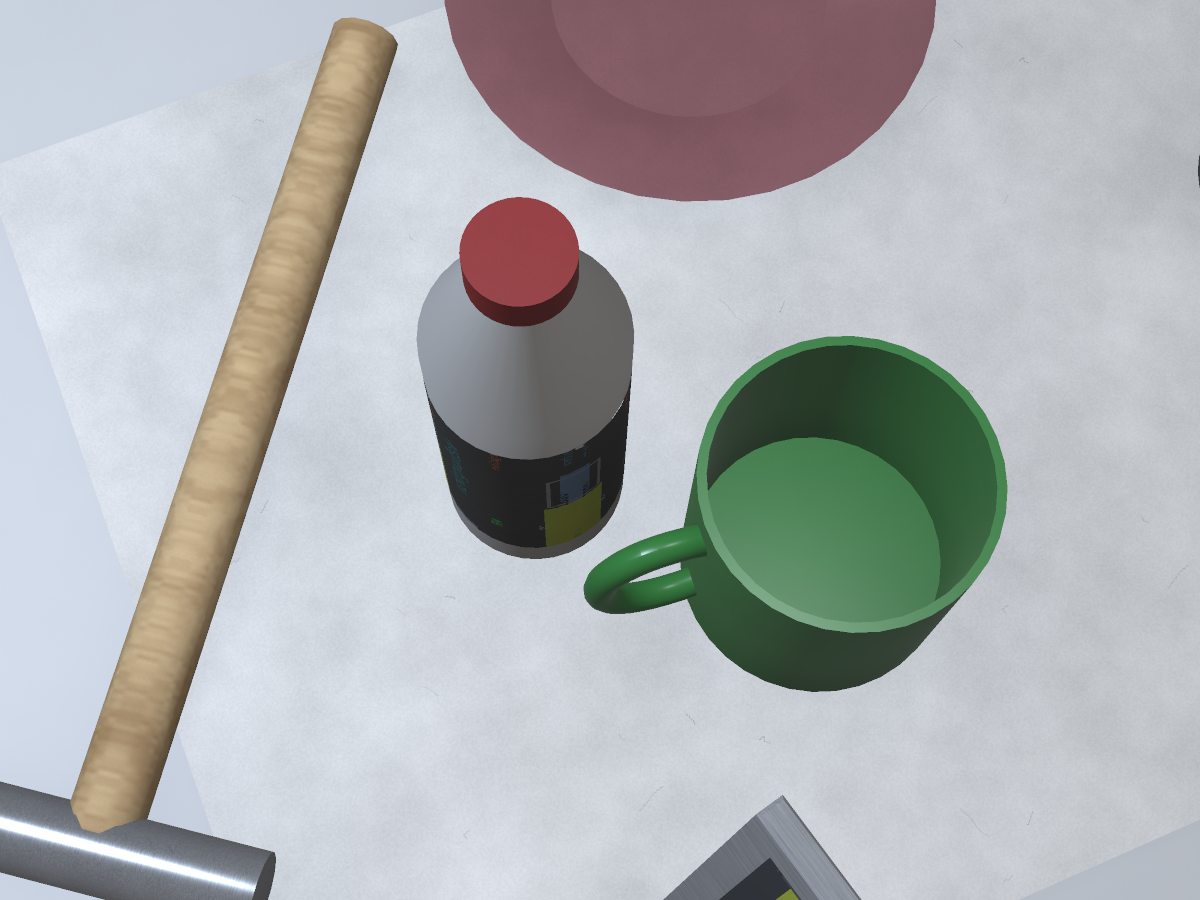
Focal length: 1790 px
Compute the norm of the vector from the mug near column 826, row 515 to the spot at column 754, row 531. Report lengths in inches.

1.0 in

What is the direct line distance between the spot at column 351, row 672 and the spot at column 567, row 523 in inches?

3.6 in

Tell me the distance from the viewpoint to the bottle near column 528, row 381. Report lengths in inches.

18.7 in

What is the depth value of the mug near column 826, row 515 in inches?

24.2 in

What distance separates the spot at column 351, row 672 from the camera in inches?

23.6 in

Say the depth of the spot at column 751, row 610. Report lengths in inches.

20.9 in

the depth at the spot at column 567, row 523 in inches?

22.7 in

